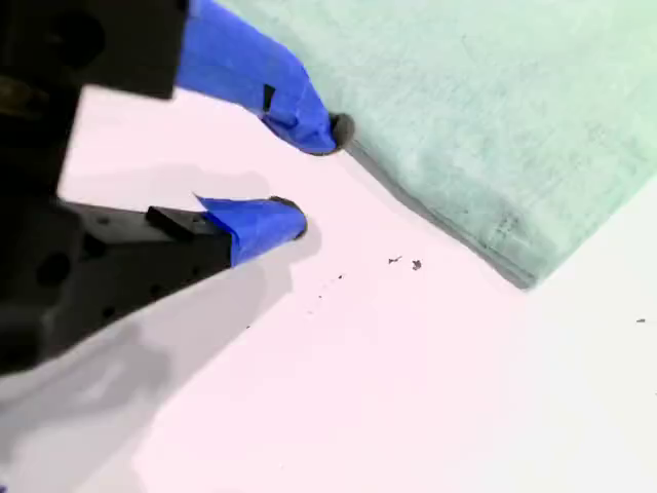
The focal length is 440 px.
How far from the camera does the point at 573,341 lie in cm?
13.7

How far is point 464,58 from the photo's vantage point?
0.19 meters

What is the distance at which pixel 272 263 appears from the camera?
153mm

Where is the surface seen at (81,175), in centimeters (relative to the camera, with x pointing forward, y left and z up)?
(17.3, 10.4, 2.6)

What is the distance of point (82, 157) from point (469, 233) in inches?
6.00

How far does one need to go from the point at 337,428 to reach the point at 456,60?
0.538 ft

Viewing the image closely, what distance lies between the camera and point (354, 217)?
0.16 m

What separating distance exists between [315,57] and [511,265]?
126 millimetres

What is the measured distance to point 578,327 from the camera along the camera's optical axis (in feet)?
0.46

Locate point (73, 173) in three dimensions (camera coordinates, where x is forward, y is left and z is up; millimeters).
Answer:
(174, 107, 27)

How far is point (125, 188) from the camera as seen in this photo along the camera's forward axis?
16.9 cm

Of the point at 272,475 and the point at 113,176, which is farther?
the point at 113,176

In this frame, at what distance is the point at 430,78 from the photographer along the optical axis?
0.611ft

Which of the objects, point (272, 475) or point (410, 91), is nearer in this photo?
point (272, 475)

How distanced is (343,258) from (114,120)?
11.8 cm

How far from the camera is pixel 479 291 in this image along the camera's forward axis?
0.475 feet
